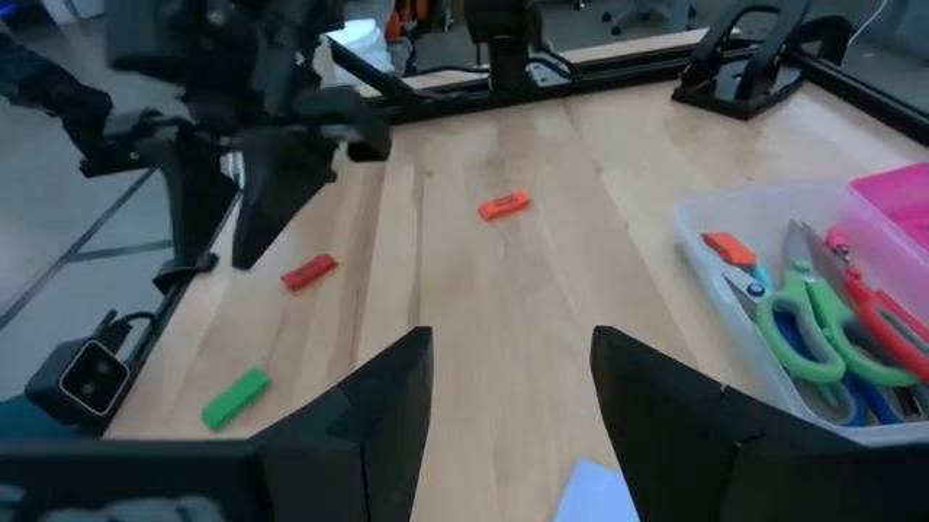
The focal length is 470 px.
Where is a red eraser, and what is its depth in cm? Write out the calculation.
Position in the image: (309, 271)
Opposite edges: (285, 286), (332, 258)
Apparent size = √((332 − 285)² + (286 − 258)²) = 55 px
Actual size ≈ 4.9 cm
Depth = focal length × actual size ÷ apparent size = 470 × 4.9 ÷ 55 = 41.9 cm
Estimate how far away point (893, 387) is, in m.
0.244
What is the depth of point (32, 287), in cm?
203.8
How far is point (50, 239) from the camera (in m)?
2.336
